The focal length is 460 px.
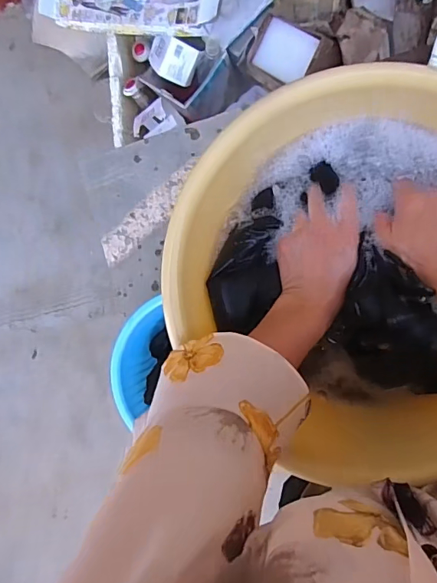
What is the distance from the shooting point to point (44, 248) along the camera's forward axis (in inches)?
58.91

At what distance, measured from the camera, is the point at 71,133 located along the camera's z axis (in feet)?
4.879

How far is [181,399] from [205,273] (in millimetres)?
165

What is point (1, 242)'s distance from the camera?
1550 mm

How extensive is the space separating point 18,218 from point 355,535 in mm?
1510

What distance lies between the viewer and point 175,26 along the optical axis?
1.010 meters

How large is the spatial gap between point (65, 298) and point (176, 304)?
3.736 feet

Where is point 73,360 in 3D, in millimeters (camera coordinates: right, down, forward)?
(-453, 214, 1469)

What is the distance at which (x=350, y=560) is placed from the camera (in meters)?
0.223

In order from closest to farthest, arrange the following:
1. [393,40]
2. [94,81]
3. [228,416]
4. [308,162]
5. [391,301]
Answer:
[228,416]
[391,301]
[308,162]
[393,40]
[94,81]

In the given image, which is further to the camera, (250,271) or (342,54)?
(342,54)

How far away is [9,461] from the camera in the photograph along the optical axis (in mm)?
1570

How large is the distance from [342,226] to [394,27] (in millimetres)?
1095

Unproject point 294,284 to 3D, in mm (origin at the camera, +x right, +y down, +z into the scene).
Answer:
(80, -7, 469)

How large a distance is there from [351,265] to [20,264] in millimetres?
1326

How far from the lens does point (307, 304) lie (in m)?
0.447

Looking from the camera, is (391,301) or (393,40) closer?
(391,301)

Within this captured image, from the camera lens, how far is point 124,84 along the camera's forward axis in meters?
1.150

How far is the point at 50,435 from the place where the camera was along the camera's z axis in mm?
1528

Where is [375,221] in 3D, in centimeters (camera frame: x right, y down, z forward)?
(16.2, -7.3, 45.9)

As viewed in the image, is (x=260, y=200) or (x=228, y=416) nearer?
(x=228, y=416)

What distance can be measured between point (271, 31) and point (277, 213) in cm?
73.6

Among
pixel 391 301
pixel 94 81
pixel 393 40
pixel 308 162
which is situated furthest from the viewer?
pixel 94 81
